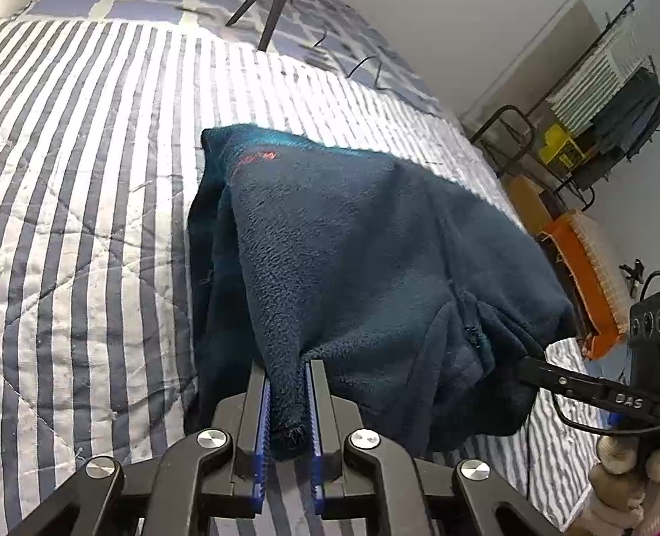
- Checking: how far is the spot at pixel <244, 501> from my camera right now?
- approximately 6.0 cm
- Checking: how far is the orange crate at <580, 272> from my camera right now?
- approximately 171.5 cm
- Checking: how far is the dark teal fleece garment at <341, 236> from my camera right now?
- approximately 14.5 cm
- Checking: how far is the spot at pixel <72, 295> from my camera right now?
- approximately 17.3 cm
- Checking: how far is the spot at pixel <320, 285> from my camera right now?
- approximately 13.1 cm
